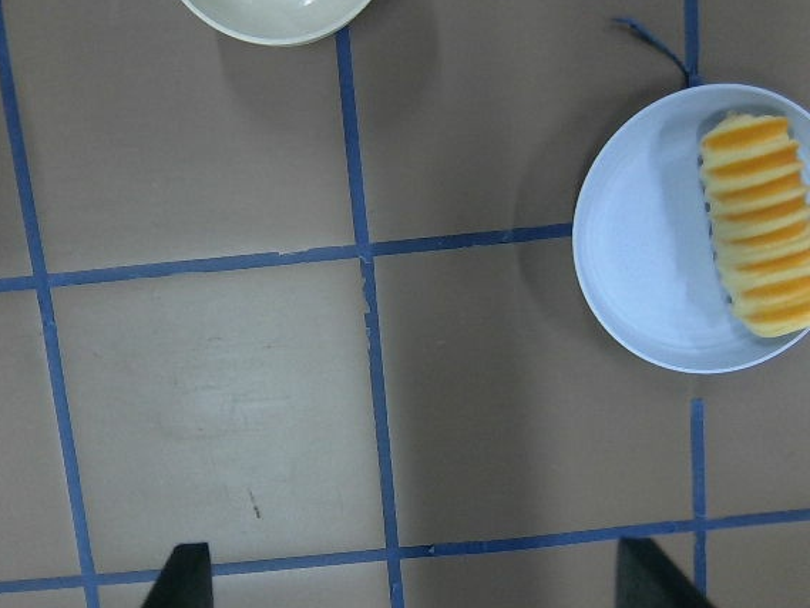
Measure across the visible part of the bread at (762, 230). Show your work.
Physical size ≈ 15.5 cm
Edge pixels: (745, 114), (779, 336)
Size in the image = √((779 - 745)² + (336 - 114)²) = 225 px
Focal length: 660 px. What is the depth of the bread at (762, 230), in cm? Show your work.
Distance from the camera = focal length × physical size / size in the image = 660 × 15.5 / 225 = 45.5 cm
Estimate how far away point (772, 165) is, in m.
0.435
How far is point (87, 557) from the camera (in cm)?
52.4
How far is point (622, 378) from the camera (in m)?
0.502
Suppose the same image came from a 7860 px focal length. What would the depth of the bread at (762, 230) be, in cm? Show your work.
Distance from the camera = focal length × physical size / size in the image = 7860 × 15.5 / 225 = 541.5 cm
